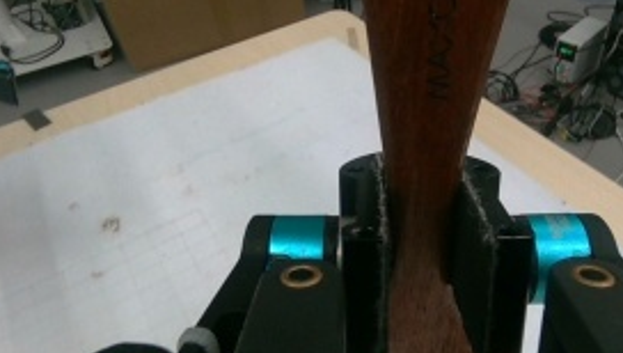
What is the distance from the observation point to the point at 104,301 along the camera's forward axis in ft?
1.32

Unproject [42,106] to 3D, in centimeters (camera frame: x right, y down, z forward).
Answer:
(-94.1, -24.7, 185.8)

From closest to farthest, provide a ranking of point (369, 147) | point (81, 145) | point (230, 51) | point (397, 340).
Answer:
point (397, 340) < point (369, 147) < point (81, 145) < point (230, 51)

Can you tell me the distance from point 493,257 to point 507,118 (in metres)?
0.48

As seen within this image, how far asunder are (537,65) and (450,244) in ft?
6.00

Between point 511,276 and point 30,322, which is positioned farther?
point 30,322

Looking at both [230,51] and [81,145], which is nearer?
[81,145]

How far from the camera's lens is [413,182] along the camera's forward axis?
3.29 inches

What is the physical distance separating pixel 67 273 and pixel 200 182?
0.443 ft

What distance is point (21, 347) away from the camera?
0.38 meters

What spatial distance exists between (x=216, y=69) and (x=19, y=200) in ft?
0.91

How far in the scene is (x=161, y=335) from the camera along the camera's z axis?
0.37m

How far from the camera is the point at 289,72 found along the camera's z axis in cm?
62.3

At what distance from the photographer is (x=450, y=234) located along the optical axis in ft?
0.30

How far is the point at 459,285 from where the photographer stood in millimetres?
88

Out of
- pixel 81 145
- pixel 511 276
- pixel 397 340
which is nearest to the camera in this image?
pixel 511 276

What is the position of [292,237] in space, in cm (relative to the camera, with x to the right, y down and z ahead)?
(-0.3, 1.0, 8.5)

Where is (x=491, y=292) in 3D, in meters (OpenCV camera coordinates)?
(0.027, 0.018, 0.073)

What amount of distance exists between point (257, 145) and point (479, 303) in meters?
0.46

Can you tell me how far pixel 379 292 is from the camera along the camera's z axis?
0.08 m

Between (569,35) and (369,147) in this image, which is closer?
(369,147)

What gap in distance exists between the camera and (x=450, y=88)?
0.07 meters

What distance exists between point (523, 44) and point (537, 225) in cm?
196.6
